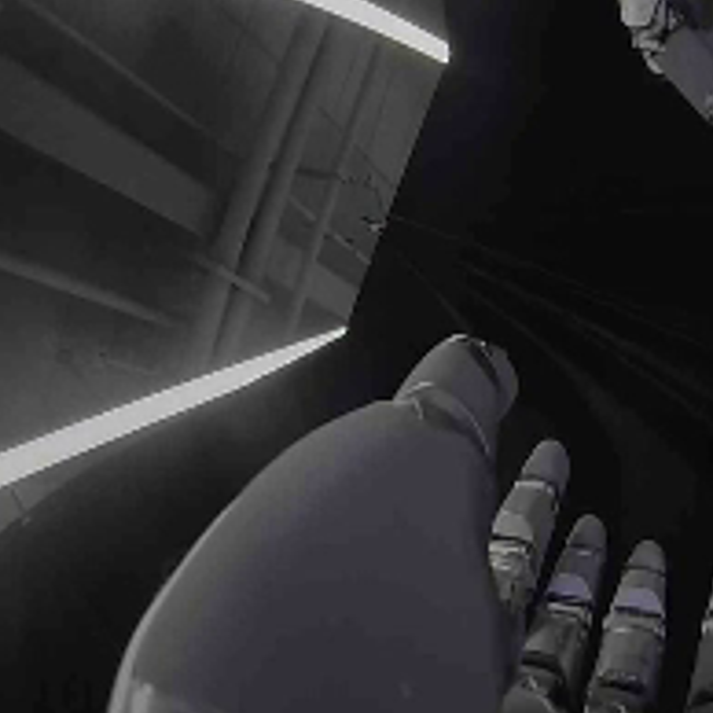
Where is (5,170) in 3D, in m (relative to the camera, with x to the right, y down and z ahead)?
(-1.553, -0.661, 1.861)

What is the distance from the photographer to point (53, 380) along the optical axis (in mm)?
2279

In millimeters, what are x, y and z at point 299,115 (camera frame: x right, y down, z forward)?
(-301, -987, 2455)

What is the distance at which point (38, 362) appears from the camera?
2.20 meters

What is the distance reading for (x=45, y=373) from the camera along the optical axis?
7.344 feet

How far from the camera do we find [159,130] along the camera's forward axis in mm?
2340

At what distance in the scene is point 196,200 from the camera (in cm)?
244.0

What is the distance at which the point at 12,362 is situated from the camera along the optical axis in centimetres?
210.8

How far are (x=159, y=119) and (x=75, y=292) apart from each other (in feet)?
2.61

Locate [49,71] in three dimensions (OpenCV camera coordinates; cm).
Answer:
(-138.3, -102.0, 188.6)

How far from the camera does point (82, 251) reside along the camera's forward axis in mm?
2212

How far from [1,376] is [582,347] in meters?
2.45

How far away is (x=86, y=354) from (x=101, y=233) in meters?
0.50

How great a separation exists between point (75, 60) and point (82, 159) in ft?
1.29

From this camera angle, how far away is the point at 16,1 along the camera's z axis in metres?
1.68

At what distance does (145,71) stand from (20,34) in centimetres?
62.6

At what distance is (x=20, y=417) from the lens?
2.19 meters
